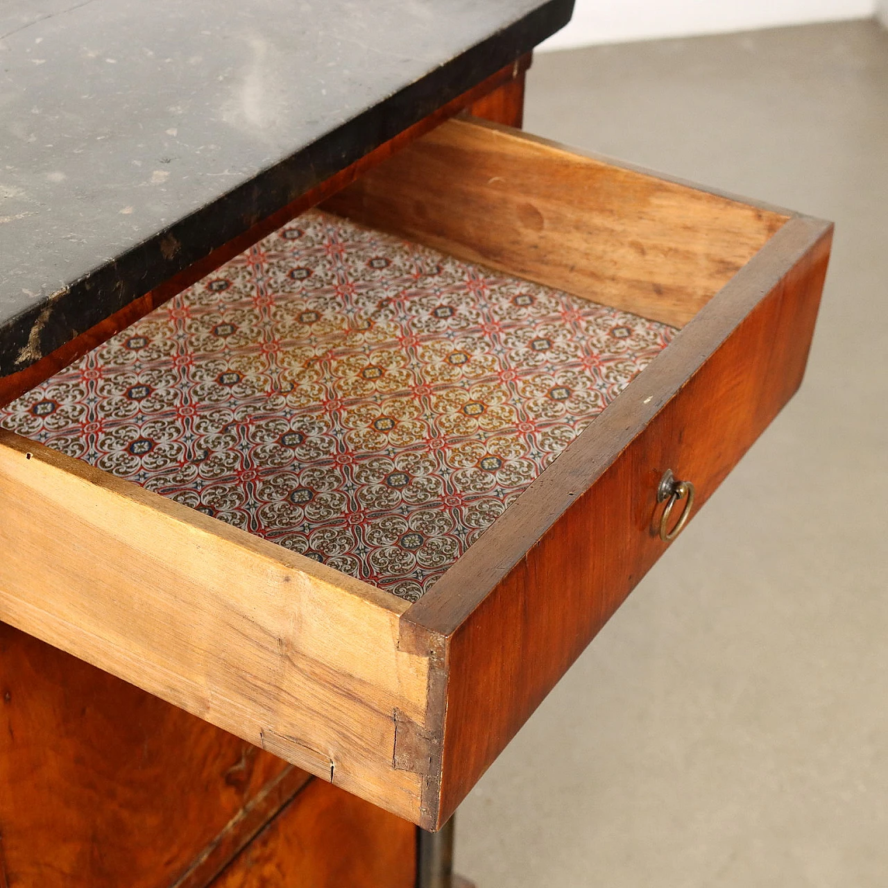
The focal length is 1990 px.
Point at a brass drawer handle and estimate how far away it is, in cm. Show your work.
Pixel: (673, 497)
Edge pixels: (671, 470), (671, 542)
Span in the image = 542 - 470 = 72 px
Physical span ~ 3.8 cm
Depth = focal length * physical span / span in the image = 1990 * 3.8 / 72 = 105.0 cm
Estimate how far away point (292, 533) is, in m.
1.093
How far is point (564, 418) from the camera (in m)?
1.206
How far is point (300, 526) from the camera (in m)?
1.096
